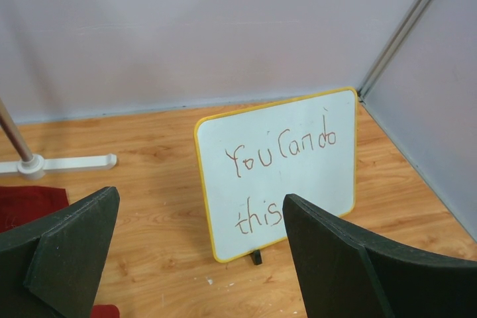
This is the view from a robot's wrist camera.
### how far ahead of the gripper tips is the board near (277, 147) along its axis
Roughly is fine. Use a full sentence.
Along the gripper's pointing direction, the board lies ahead of the fingertips by 28cm.

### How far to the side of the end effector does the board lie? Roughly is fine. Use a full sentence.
Seen from the wrist camera, the board is offset from the fingertips by 13cm to the right.

